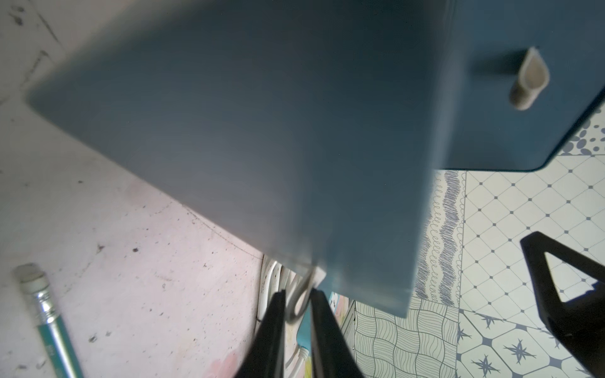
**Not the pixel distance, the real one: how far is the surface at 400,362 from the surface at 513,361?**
~25.1 centimetres

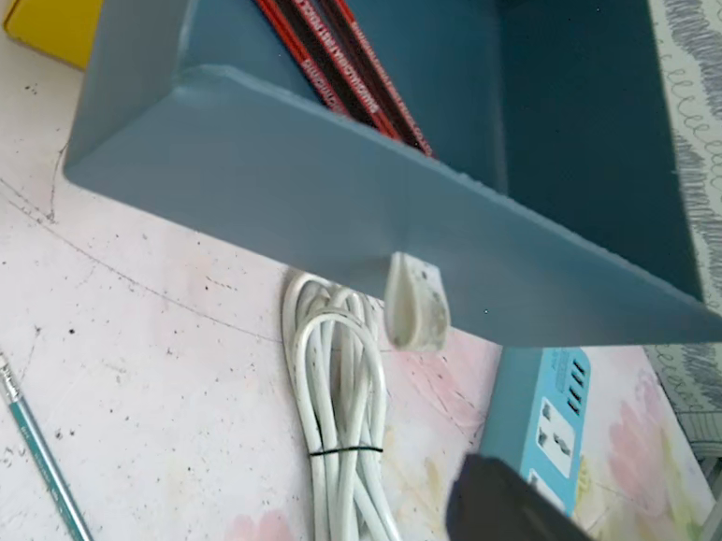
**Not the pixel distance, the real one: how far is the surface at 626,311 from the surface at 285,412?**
~20.5 centimetres

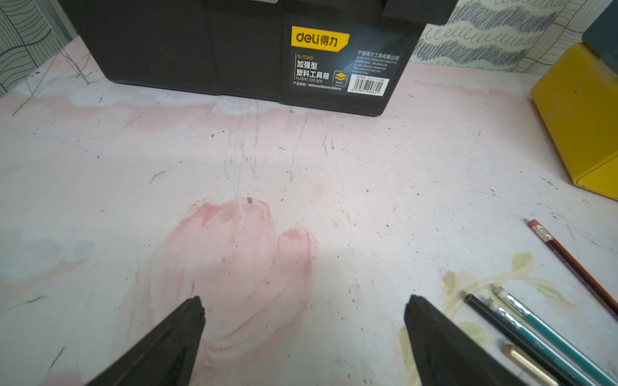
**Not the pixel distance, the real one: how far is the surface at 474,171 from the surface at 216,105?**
~29.9 centimetres

